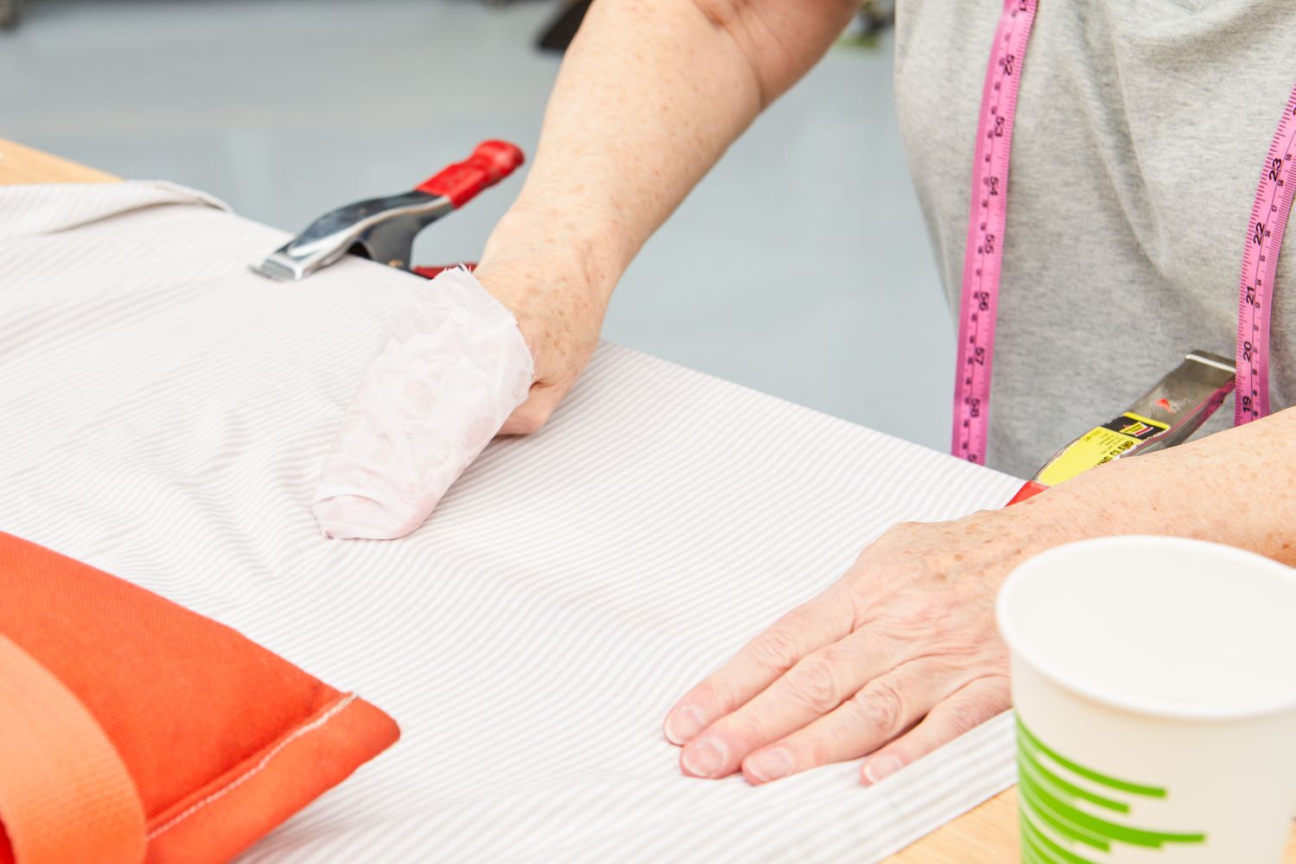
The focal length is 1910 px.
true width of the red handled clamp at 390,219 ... 4 centimetres
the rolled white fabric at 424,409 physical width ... 6 centimetres
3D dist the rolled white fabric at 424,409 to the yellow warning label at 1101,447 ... 27 centimetres
